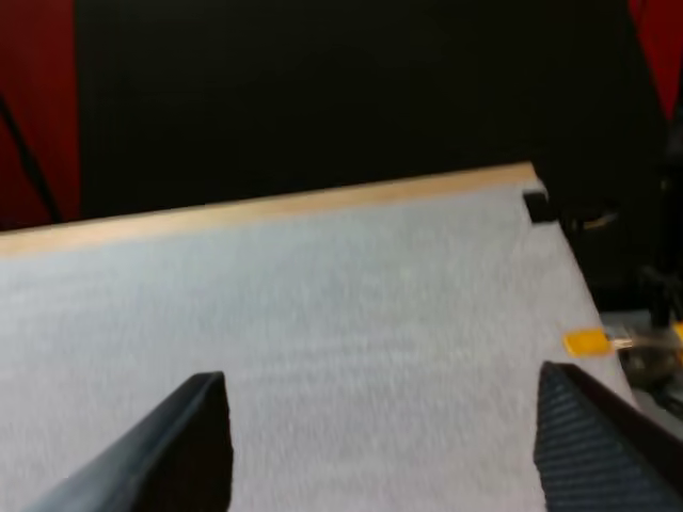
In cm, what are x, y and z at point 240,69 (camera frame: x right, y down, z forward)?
(-18.1, -32.8, 109.0)

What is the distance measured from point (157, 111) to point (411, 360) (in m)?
0.759

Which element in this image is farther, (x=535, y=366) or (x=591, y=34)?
(x=591, y=34)

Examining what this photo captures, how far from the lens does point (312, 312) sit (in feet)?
2.169

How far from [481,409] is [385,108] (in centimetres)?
66.9

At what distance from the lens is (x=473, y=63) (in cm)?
105.9

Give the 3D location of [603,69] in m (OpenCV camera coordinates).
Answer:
(0.408, -0.315, 1.052)

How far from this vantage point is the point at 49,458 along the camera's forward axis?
0.551 metres

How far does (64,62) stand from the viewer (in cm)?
119.4

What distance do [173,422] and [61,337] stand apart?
0.659 meters

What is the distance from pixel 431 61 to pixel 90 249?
0.604 metres

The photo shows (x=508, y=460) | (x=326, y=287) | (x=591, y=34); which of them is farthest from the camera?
(x=591, y=34)

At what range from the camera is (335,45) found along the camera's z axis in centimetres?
106.5

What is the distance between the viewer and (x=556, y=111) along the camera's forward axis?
106.6cm

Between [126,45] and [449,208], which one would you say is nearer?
[449,208]

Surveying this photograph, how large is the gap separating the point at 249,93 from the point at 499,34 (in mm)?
421

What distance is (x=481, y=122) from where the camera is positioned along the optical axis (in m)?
1.075

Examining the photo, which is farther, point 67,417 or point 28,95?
point 28,95

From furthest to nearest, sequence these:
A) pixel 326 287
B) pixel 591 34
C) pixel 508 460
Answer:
pixel 591 34 > pixel 326 287 > pixel 508 460

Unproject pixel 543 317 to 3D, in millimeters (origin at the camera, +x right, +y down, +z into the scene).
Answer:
(181, 48, 606)

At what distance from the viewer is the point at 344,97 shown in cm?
108.3

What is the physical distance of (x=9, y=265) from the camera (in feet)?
2.691

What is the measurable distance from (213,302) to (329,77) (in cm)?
52.8
